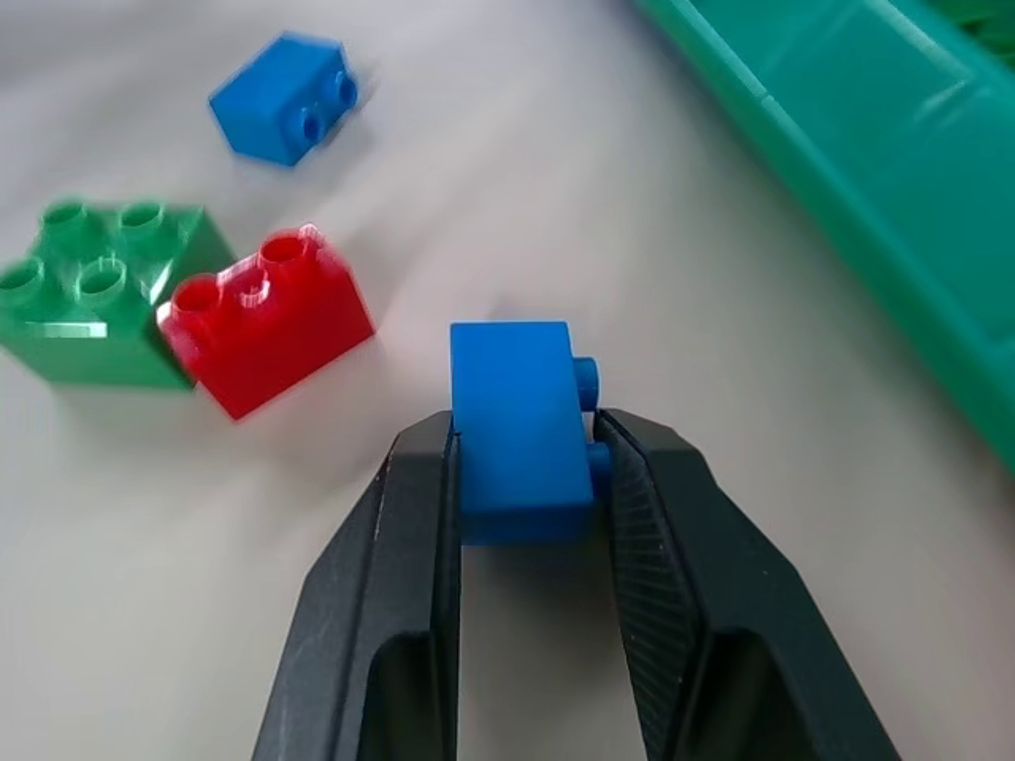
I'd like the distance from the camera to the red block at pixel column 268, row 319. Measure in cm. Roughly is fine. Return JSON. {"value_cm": 11}
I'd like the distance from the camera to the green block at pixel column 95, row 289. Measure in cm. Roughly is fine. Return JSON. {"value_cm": 11}
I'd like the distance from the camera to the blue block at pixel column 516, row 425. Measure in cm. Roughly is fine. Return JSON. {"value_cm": 9}
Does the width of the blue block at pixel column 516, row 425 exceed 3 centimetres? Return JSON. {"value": false}
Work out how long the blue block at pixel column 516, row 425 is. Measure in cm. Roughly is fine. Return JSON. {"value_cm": 3}
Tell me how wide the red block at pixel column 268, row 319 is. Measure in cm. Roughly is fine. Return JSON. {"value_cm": 3}
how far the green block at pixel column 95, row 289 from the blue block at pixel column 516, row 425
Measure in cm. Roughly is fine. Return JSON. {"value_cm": 8}
